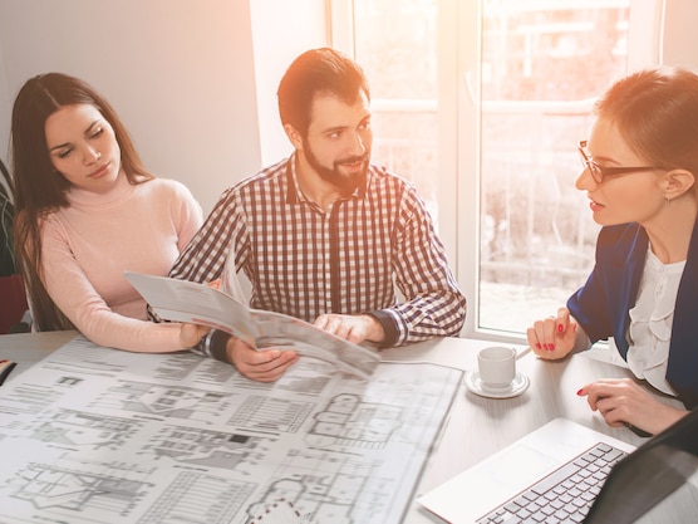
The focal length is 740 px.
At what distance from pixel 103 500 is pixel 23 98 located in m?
1.18

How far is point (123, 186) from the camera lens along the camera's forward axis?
195 centimetres

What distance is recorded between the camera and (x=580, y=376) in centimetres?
132

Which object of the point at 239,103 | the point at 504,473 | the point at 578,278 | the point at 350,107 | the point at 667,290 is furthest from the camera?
the point at 578,278

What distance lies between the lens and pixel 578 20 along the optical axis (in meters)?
2.66

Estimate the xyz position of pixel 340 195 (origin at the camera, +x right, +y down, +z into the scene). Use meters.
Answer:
(-0.02, -0.16, 1.76)

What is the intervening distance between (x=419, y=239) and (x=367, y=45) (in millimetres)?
1391

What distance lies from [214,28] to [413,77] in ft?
2.61

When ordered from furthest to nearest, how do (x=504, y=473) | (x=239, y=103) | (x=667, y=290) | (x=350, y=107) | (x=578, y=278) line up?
(x=578, y=278) → (x=239, y=103) → (x=350, y=107) → (x=667, y=290) → (x=504, y=473)

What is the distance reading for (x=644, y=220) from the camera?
132cm

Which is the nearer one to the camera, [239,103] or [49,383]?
[49,383]

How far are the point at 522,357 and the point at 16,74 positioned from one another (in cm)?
240

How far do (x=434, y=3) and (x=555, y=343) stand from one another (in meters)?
1.68

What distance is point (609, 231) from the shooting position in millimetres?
1467

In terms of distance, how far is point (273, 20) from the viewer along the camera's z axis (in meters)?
2.59

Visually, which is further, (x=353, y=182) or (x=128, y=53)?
(x=128, y=53)

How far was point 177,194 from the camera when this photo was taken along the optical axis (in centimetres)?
200

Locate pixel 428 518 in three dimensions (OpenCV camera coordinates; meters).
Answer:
(0.10, 0.33, 0.96)

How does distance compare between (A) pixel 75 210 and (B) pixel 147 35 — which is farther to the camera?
(B) pixel 147 35

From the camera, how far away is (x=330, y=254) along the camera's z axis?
177cm

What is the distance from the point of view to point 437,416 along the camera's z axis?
1.19m

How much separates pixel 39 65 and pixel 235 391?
2.06 m

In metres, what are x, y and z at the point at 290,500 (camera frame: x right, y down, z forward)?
(-0.08, 0.32, 1.00)
